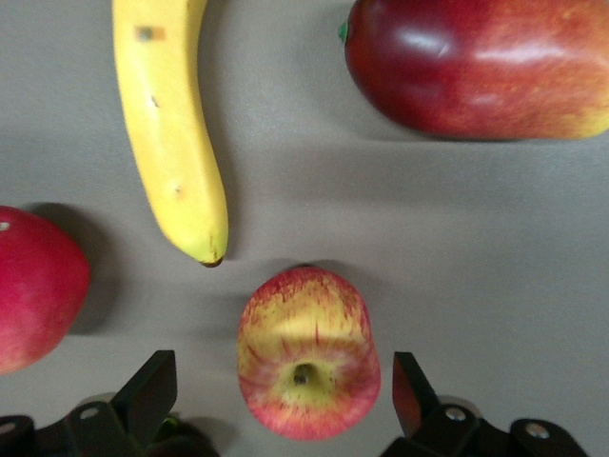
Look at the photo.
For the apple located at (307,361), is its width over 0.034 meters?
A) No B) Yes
B
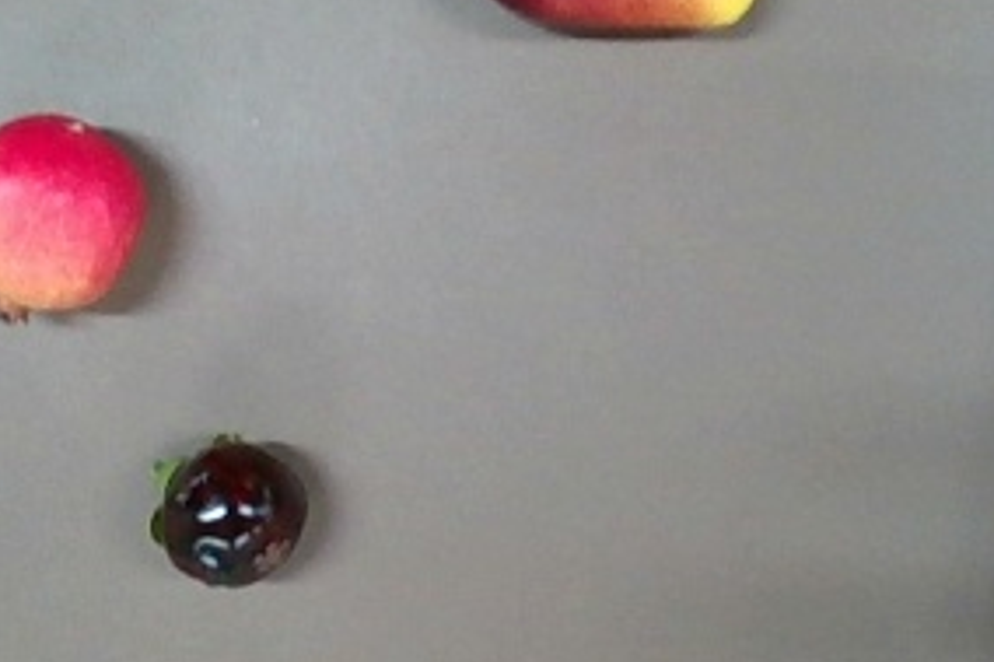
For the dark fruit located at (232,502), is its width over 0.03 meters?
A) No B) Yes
B
